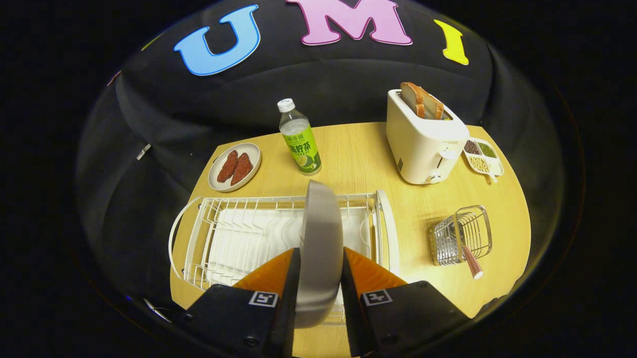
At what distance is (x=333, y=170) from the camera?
0.406 meters

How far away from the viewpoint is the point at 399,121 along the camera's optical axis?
0.963 feet

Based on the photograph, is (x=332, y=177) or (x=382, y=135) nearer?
(x=332, y=177)

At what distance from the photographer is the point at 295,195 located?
37.4cm

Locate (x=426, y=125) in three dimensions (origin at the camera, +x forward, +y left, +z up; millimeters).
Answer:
(222, -178, 105)

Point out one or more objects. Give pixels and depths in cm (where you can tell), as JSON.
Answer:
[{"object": "spoon", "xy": [469, 259]}, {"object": "white toaster", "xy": [426, 139], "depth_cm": 22.0}, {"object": "green-labelled bottle", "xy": [300, 139], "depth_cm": 30.7}, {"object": "small wire basket", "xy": [461, 236]}, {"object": "white wire dish rack", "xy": [234, 233]}, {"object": "grey plate", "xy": [322, 233]}]

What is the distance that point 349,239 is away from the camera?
0.279 meters

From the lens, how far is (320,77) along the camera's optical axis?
416 mm

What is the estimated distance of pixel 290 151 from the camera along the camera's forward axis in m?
0.342

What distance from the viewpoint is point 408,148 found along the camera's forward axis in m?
0.278

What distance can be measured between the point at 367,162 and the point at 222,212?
1.288 ft

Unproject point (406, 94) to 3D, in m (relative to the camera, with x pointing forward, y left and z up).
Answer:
(0.265, -0.177, 0.201)

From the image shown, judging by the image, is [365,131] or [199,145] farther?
[199,145]

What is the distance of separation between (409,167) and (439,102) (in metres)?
0.168

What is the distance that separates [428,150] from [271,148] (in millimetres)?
437

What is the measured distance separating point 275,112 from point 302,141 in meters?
0.296

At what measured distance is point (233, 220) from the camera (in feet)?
1.154

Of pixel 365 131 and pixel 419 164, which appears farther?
pixel 365 131
